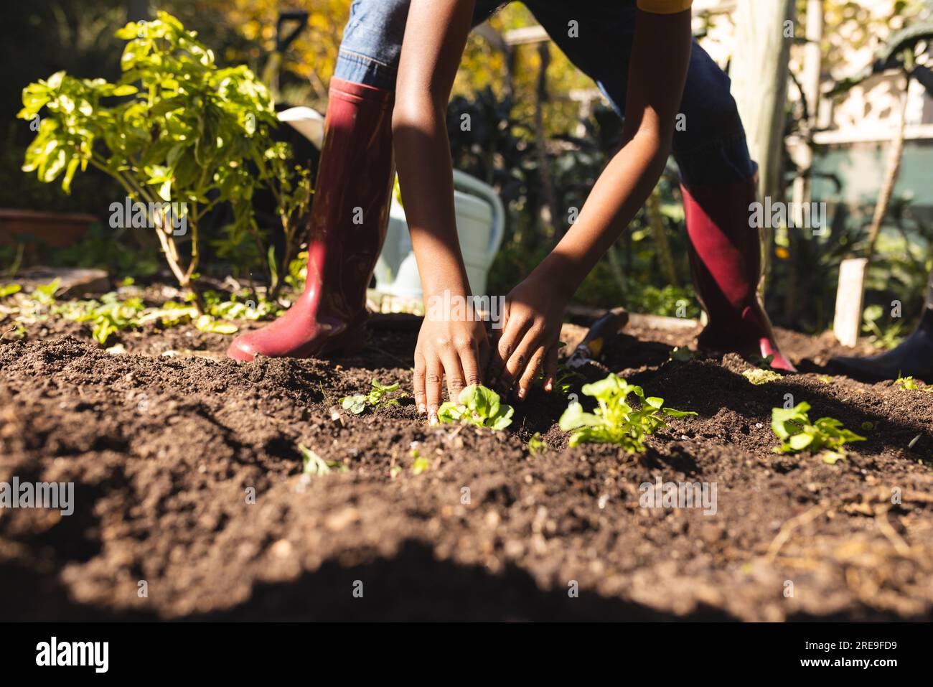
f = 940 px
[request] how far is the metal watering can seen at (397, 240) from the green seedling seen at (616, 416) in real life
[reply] 78.5 centimetres
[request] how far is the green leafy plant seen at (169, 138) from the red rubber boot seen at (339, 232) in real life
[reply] 26.4 centimetres
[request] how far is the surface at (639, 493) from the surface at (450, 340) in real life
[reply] 19.5 centimetres
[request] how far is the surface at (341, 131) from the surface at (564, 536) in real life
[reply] 55.0 centimetres
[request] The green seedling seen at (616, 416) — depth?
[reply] 73.7 centimetres
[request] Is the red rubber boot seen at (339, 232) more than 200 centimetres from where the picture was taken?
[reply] No
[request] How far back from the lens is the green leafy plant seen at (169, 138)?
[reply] 112.6 centimetres
